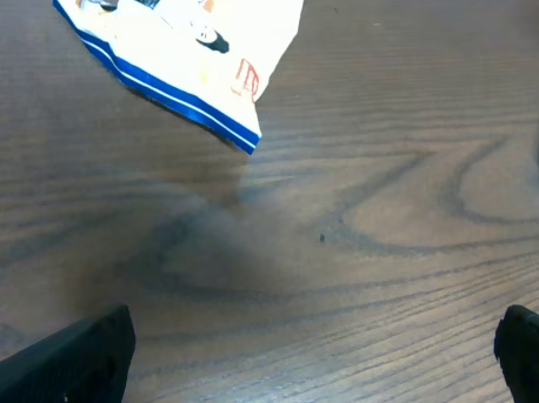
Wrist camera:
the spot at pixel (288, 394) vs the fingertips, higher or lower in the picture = Lower
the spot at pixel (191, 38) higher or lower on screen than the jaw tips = Higher
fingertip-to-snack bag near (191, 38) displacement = Left: 6.0 cm, up: 5.8 cm, forward: 13.1 cm
